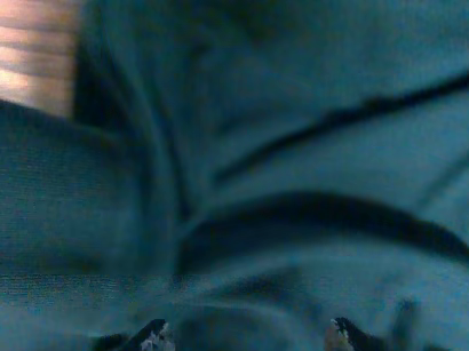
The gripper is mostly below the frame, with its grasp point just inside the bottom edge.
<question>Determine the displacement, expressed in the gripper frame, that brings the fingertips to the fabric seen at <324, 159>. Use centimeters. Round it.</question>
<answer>4 cm right, 1 cm up and 11 cm forward</answer>
